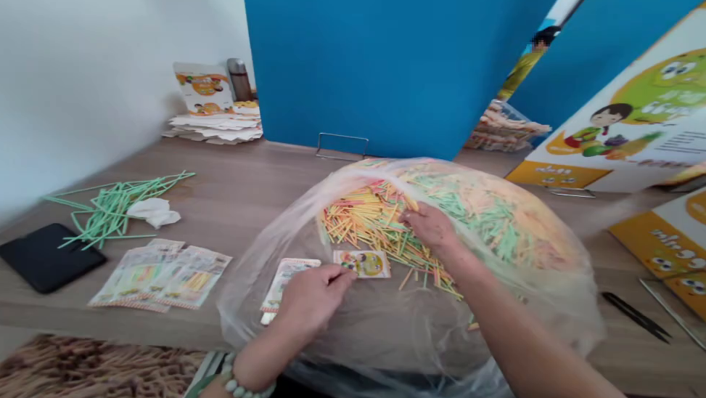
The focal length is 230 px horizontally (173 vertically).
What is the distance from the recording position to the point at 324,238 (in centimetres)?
46.7

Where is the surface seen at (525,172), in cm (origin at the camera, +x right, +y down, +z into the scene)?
(50.6, -10.3, 64.6)

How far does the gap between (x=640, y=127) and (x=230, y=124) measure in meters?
1.061

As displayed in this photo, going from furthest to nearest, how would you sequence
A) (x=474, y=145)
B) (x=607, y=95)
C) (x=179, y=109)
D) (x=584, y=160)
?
(x=474, y=145) > (x=179, y=109) > (x=584, y=160) > (x=607, y=95)

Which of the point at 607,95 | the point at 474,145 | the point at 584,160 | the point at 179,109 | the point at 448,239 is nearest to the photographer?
the point at 448,239

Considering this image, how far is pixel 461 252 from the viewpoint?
31.7 cm

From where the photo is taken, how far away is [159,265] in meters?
0.387

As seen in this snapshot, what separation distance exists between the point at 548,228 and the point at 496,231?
0.464ft

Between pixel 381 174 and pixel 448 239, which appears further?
pixel 381 174

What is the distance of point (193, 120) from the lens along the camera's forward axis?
654 millimetres

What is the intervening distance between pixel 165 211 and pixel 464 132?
771 millimetres

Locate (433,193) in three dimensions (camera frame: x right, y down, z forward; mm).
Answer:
(181, -18, 503)

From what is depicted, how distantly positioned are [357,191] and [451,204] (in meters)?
0.207

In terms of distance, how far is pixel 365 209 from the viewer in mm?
508

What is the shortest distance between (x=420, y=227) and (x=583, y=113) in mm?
528

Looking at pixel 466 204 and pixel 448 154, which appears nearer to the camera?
pixel 466 204

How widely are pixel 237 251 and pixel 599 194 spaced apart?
111.1 cm

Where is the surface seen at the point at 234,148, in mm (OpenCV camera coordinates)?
(-355, -202, 670)

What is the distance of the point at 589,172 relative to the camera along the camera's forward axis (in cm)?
65.7

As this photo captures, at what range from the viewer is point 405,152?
2.205ft

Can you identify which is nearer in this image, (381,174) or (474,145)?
(381,174)

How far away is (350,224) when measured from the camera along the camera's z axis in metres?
0.499

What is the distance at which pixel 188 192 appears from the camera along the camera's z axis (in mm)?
546
